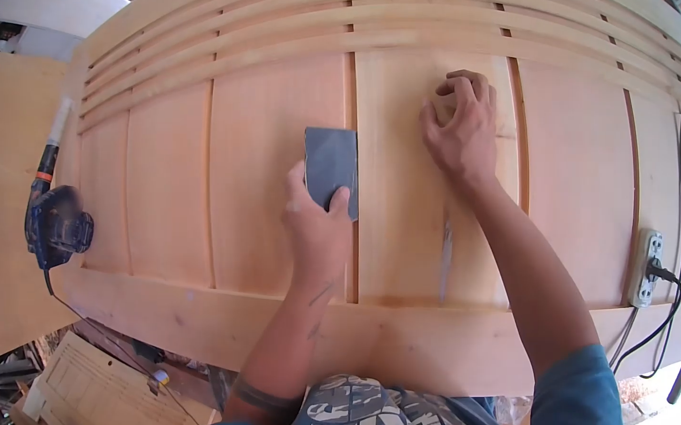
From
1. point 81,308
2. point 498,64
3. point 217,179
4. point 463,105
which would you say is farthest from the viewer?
point 81,308

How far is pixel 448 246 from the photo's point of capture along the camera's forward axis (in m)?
0.340

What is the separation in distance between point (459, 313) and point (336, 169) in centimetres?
23.4

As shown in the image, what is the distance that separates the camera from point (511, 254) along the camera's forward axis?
0.248m

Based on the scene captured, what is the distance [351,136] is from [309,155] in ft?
0.194

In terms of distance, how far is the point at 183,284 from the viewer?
41.5 cm

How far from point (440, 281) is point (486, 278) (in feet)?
0.197

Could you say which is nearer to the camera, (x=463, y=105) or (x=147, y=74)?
(x=463, y=105)

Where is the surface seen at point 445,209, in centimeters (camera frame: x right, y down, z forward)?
(12.6, -0.6, 33.8)

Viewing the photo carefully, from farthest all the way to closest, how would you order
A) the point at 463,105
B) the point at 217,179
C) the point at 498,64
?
1. the point at 217,179
2. the point at 498,64
3. the point at 463,105

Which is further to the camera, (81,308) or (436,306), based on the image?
(81,308)

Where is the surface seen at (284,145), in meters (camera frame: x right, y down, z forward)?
(-0.073, -0.089, 0.377)

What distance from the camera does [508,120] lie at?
31.3 centimetres

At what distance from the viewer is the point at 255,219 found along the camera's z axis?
39.0cm

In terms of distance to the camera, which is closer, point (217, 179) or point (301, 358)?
point (301, 358)

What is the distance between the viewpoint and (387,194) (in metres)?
0.351

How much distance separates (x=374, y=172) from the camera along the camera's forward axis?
1.160 feet

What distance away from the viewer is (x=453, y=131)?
27.9cm

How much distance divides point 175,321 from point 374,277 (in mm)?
347

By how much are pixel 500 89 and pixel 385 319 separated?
33.2 centimetres

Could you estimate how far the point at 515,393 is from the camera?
1.016ft

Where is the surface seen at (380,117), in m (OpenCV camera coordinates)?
(0.049, -0.118, 0.346)

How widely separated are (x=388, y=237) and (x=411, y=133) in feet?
0.428
